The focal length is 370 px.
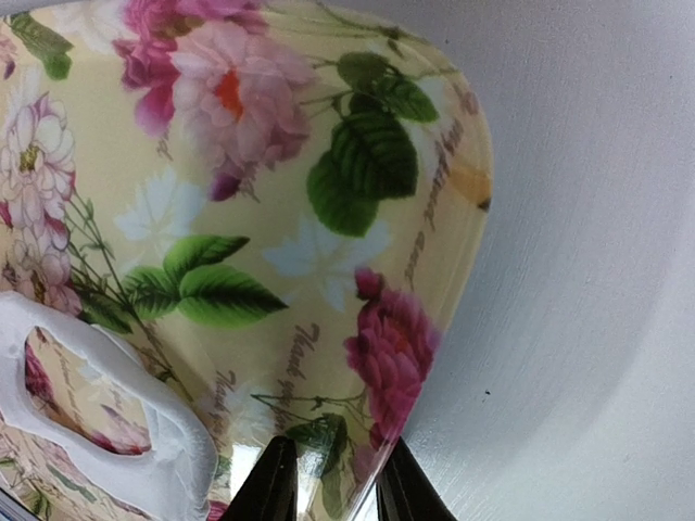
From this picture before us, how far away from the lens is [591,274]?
0.219 ft

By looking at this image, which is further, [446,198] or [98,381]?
[98,381]

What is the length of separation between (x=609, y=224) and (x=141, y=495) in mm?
168

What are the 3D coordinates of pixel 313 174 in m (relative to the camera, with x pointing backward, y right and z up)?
(-0.063, -0.005, 0.015)

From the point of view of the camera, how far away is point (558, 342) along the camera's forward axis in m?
0.074

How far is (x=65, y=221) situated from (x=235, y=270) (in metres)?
0.046

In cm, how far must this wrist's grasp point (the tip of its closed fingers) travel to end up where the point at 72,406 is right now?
9.5

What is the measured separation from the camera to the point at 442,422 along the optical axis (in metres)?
0.087

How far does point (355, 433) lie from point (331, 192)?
5.5 cm

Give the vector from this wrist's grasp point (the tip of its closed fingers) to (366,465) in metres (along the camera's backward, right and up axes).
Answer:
(0.013, 0.004, 0.002)

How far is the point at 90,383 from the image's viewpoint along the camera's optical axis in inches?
3.64

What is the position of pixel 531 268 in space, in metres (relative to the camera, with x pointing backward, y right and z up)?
(-0.069, 0.039, -0.002)

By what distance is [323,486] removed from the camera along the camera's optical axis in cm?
9.0

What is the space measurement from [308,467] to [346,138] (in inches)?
3.23

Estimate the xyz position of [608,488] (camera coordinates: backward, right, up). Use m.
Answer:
(-0.091, 0.095, -0.081)

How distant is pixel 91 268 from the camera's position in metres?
0.076

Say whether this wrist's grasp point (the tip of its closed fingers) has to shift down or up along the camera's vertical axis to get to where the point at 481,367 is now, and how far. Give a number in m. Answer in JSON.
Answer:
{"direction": "up", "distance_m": 0.027}

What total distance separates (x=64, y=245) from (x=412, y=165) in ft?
0.270

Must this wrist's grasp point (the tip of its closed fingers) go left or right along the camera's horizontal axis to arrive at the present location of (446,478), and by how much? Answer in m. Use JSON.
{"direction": "right", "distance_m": 0.029}

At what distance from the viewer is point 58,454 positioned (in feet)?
0.402

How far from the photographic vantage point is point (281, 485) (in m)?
0.074

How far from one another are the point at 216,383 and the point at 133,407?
34mm

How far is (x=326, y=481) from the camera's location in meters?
0.089

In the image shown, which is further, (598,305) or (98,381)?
(98,381)
